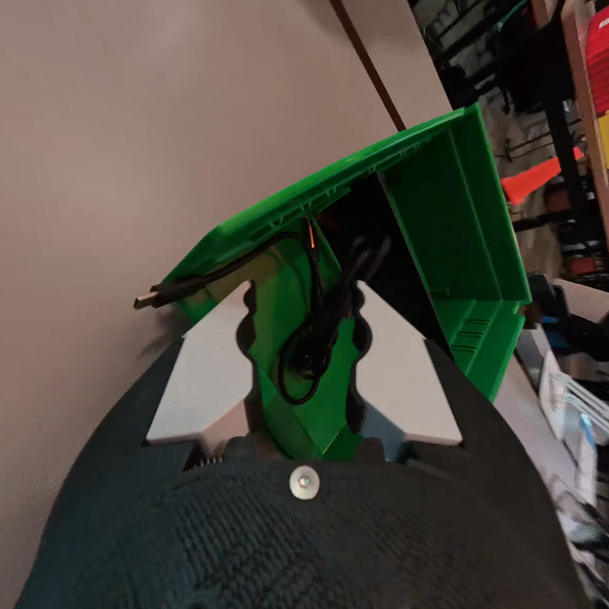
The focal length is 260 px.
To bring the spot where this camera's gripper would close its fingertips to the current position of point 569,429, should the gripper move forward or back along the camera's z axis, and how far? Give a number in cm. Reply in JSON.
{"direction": "forward", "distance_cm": 63.0}

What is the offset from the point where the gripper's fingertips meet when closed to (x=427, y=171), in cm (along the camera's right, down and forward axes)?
(13.3, -12.9, 12.3)

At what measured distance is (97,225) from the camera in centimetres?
15.0

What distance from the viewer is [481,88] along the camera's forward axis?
170.7cm

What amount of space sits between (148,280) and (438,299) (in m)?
0.342

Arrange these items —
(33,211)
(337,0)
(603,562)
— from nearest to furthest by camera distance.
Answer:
(33,211) < (337,0) < (603,562)

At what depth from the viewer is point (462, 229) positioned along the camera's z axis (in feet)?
0.941

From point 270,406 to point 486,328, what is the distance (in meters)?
0.249

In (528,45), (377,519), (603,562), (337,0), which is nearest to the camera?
(377,519)

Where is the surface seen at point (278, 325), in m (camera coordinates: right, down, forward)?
(-0.022, 0.017, 0.214)

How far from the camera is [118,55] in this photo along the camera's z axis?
159mm

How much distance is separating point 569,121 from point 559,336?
2.158 meters

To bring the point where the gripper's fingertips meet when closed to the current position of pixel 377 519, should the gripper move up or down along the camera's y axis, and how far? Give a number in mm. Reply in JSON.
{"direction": "down", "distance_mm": 52}

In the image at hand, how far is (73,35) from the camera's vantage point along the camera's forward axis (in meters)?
0.147

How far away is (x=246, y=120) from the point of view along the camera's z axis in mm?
209

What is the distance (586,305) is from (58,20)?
3.470 meters

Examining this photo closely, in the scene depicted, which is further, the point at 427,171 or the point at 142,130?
the point at 427,171

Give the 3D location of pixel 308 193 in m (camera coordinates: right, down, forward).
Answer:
(0.002, -0.053, 0.124)

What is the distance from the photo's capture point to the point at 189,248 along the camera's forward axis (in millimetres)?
178

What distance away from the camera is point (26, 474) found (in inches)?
5.06

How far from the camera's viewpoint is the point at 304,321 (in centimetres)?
22.8

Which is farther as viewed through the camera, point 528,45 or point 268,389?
point 528,45

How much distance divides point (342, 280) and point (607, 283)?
382.4 centimetres

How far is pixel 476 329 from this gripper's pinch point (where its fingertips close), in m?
0.232

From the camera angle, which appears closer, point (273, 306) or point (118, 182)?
point (118, 182)

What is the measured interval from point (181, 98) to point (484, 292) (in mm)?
355

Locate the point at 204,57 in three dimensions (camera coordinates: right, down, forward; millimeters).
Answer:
(-75, -184, 190)
